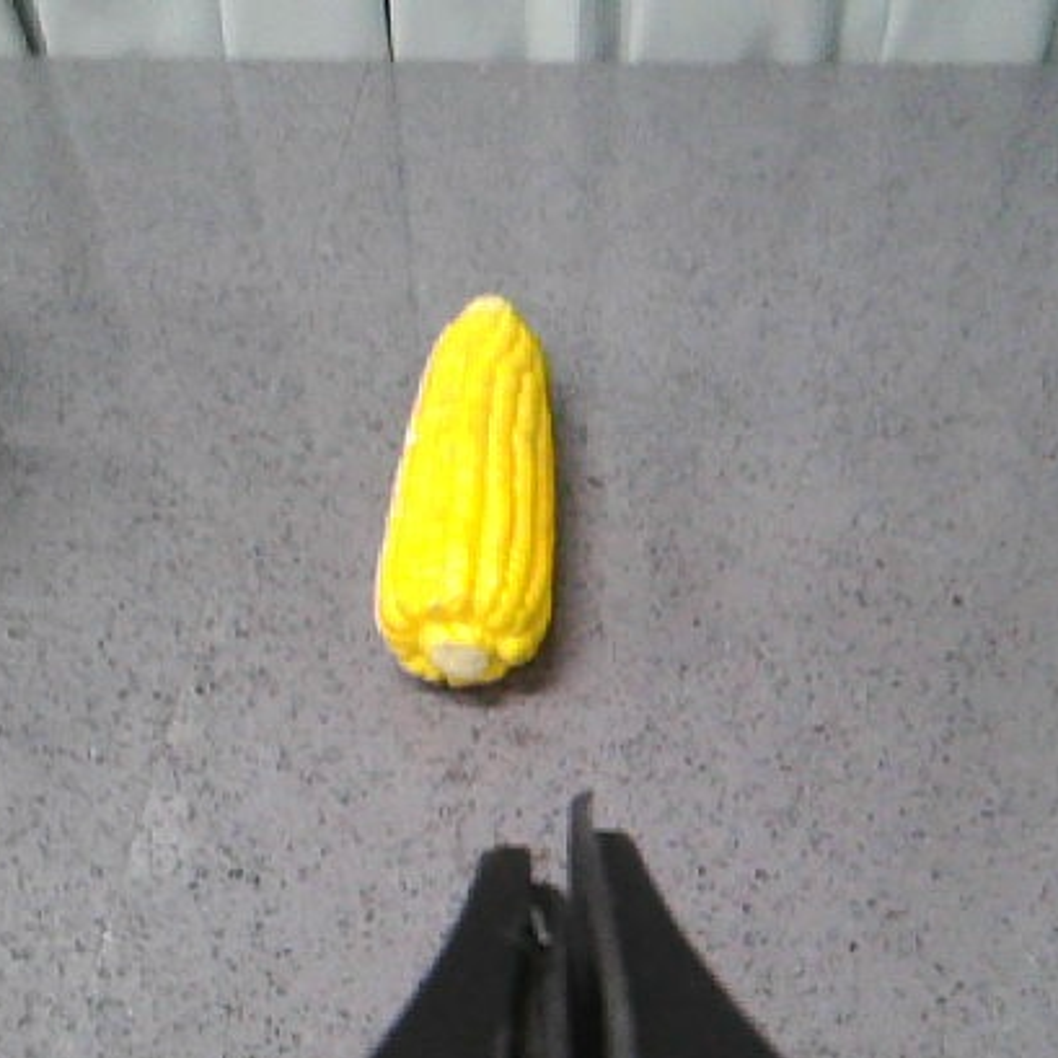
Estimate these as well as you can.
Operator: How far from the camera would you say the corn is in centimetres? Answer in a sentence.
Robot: It's about 35.0 centimeters away.
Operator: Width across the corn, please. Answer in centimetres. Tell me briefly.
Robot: About 4.8 centimeters.
